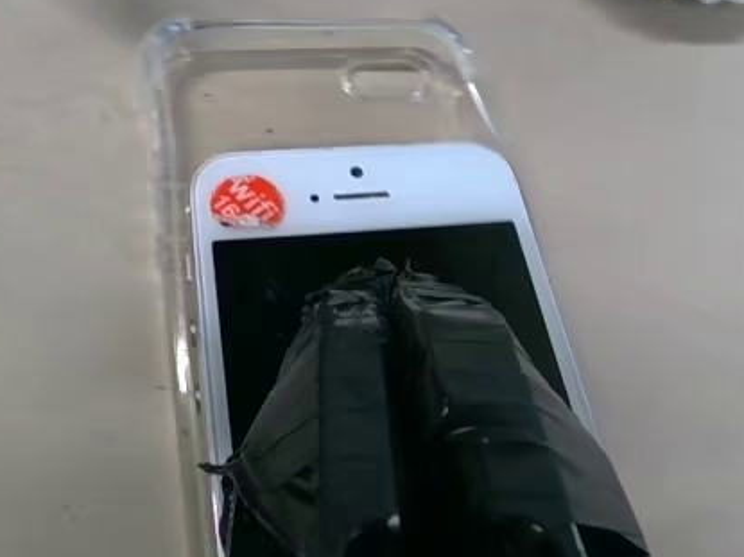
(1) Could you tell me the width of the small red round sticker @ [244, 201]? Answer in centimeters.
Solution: Best guess: 1.2 centimeters.
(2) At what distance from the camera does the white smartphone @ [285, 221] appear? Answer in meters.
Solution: The depth is 0.114 meters.
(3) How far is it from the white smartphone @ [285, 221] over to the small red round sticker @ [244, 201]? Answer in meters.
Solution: I'd say 0.007 meters.
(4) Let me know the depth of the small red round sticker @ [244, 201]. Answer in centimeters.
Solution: Around 11.4 centimeters.
